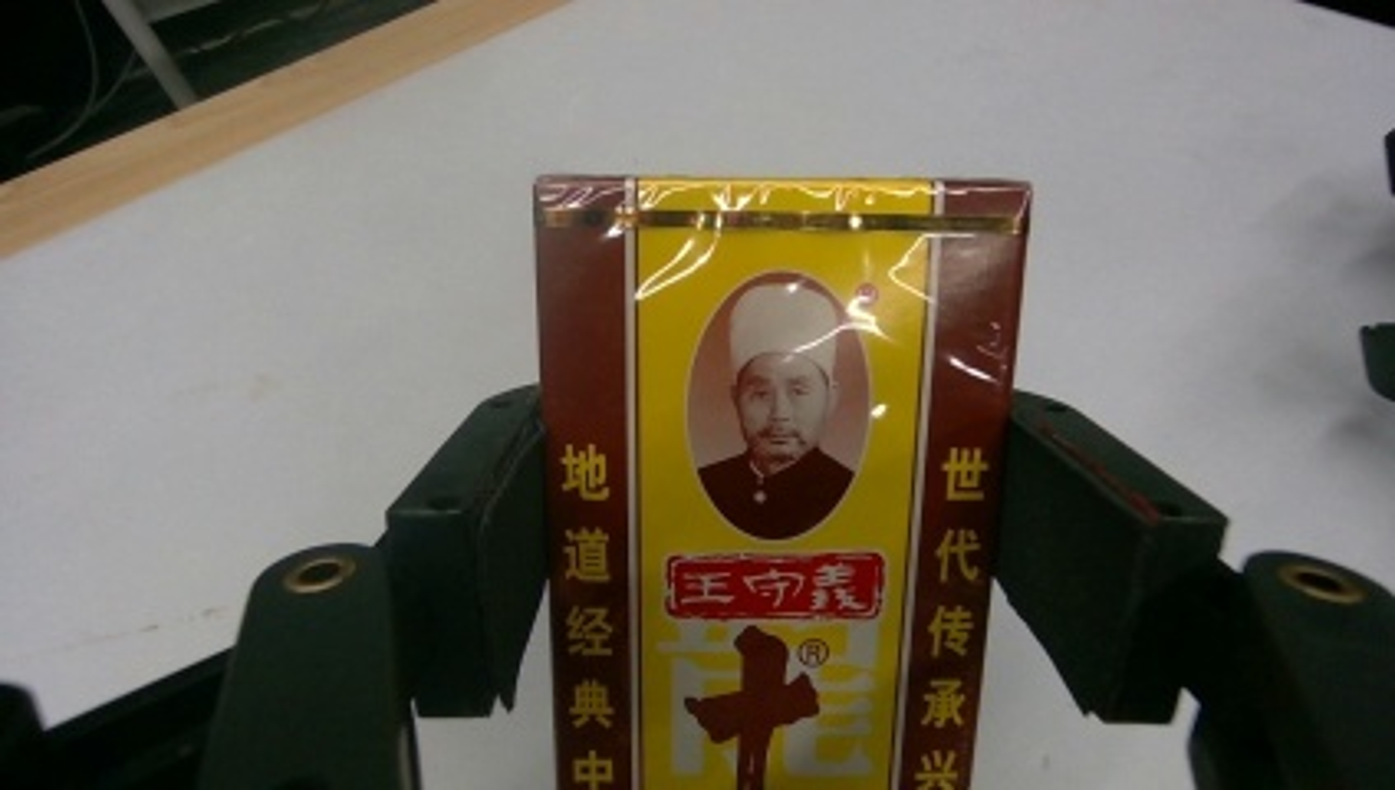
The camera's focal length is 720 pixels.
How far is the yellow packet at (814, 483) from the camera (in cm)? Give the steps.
Actual size ≈ 5.5 cm
Endpoints: (551, 483), (998, 483)
Apparent size = 998 - 551 = 447 px
Depth = focal length × actual size / apparent size = 720 × 5.5 / 447 = 8.9 cm
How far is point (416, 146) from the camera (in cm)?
27.6
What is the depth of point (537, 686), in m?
0.160
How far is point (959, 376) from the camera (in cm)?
8.4
